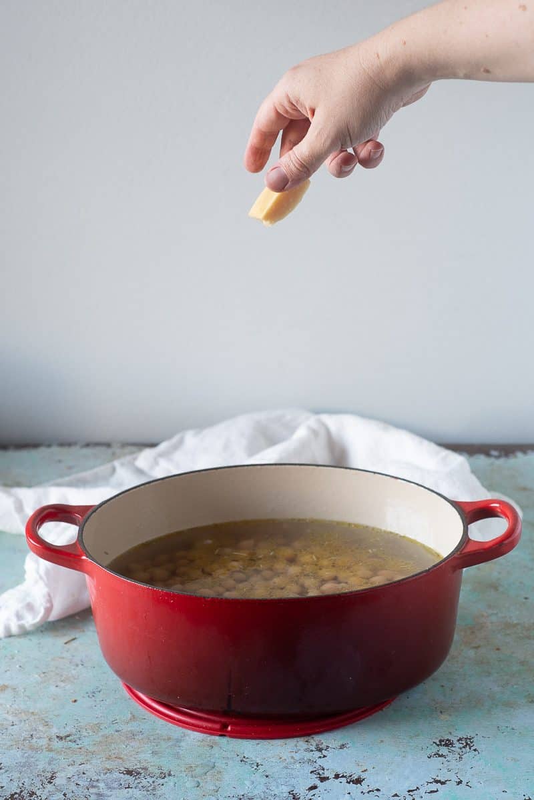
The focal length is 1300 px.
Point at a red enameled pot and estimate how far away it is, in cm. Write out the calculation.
Pixel: (290, 628)
Edges: (35, 552), (514, 544)
Span in pixels = √((514 - 35)² + (552 - 544)²) = 479 px
True span ≈ 34.4 cm
Distance from the camera = focal length × true span / span in pixels = 1300 × 34.4 / 479 = 93.4 cm
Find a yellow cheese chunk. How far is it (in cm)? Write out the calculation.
Pixel: (277, 204)
Edges: (249, 216), (309, 185)
Span in pixels = √((309 - 249)² + (216 - 185)²) = 68 px
True span ≈ 5.6 cm
Distance from the camera = focal length × true span / span in pixels = 1300 × 5.6 / 68 = 107.1 cm
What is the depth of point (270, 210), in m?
1.08
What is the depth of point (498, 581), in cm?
120.8
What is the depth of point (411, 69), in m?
0.97
